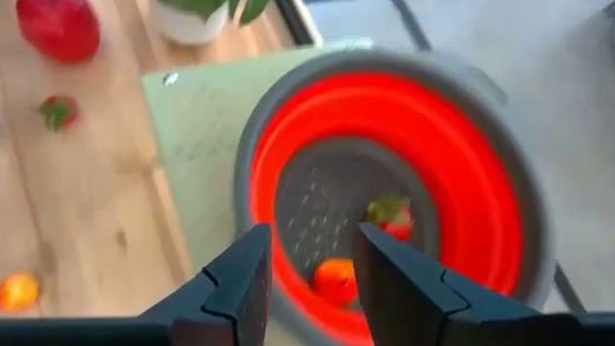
Operator: Is the strawberry @ x=390, y=216 more distant from the camera than 40 centimetres? Format: JSON
Robot: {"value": false}
Operator: Give me the range from the camera to the spot at x=167, y=201. (in centimeters) Format: JSON
Robot: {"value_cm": 38.9}
Operator: the spot at x=408, y=220 vs the spot at x=116, y=77, which is further away
Format: JSON
Robot: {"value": "spot at x=116, y=77"}
Operator: I'd like to know the distance between the strawberry @ x=390, y=216 and the spot at x=441, y=228. (in centimeters) Format: JSON
Robot: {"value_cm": 4.8}
Operator: Work out how far the spot at x=118, y=107 is from the camera's viewpoint. (in centimeters) Format: JSON
Robot: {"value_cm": 41.1}
Operator: Which is the closer of the two, the spot at x=335, y=22 or the spot at x=222, y=83? Format: JSON
Robot: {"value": "spot at x=222, y=83"}
Operator: How far back from the lens is the spot at x=441, y=228? (in centimeters) Format: JSON
Robot: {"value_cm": 29.1}
